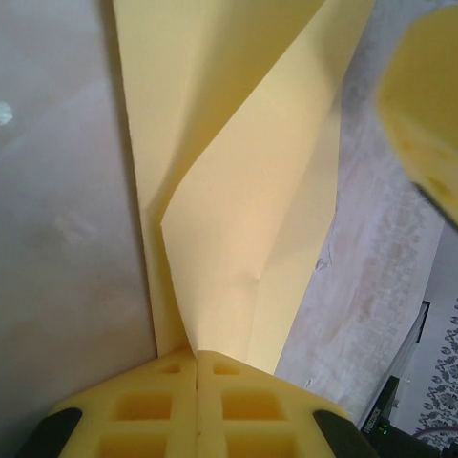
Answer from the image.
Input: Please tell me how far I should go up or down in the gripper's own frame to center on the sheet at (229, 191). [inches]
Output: up: 1.6 inches
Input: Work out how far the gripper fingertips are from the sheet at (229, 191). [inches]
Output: 1.8 inches
